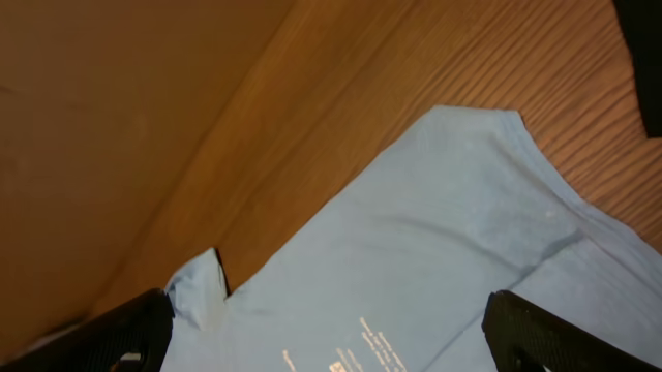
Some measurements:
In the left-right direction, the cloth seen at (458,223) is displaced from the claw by 13 centimetres right.
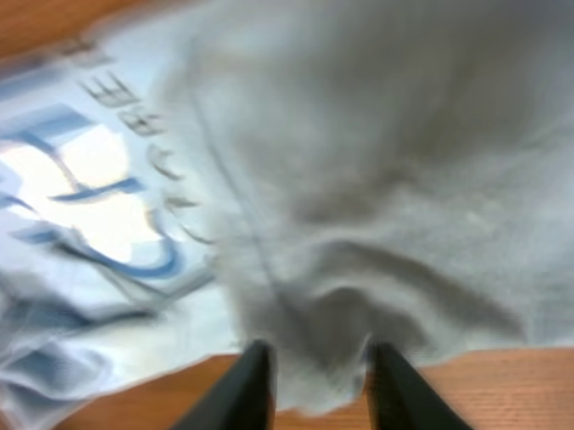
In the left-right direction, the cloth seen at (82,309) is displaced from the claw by 14 centimetres left.
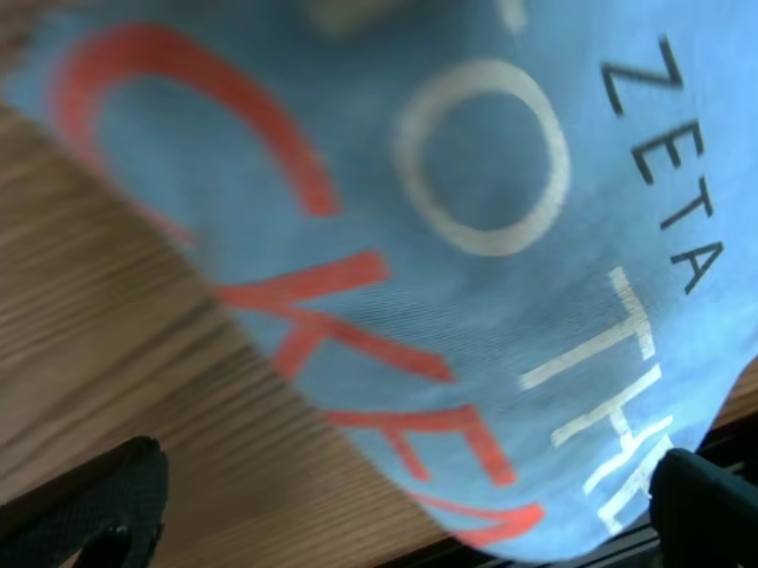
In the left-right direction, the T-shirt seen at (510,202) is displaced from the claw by 2 centimetres right.
